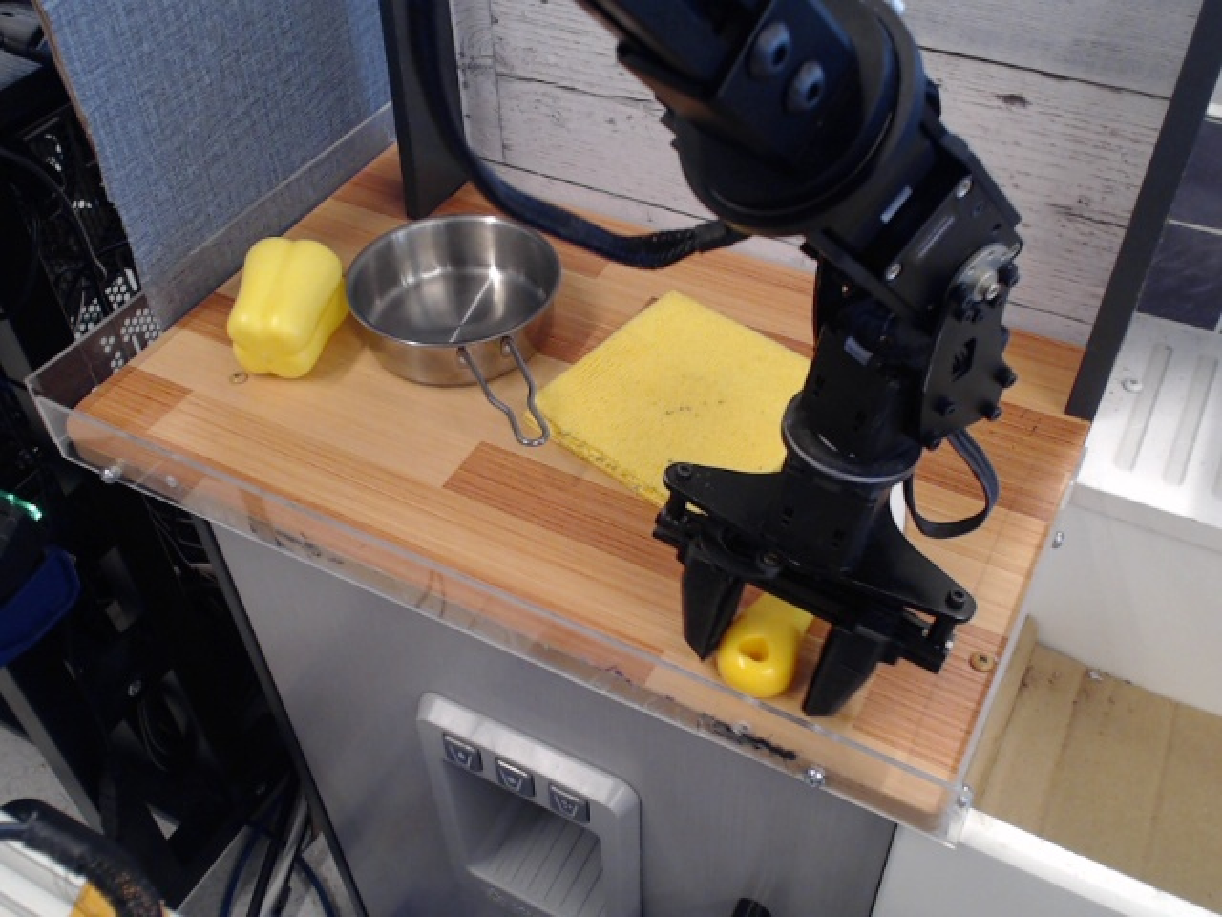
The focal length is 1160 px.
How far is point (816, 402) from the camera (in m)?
0.321
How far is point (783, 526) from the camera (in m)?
0.348
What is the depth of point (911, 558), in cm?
35.7
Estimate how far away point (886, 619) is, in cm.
35.7
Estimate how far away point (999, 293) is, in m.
0.271
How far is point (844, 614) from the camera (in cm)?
36.7
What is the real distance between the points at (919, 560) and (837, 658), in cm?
4.0
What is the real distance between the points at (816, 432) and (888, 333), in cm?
3.6
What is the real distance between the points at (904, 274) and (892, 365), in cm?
4.8
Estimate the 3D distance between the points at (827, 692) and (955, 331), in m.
0.149
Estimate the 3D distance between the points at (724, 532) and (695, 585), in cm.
2.2
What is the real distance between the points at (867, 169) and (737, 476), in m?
0.177
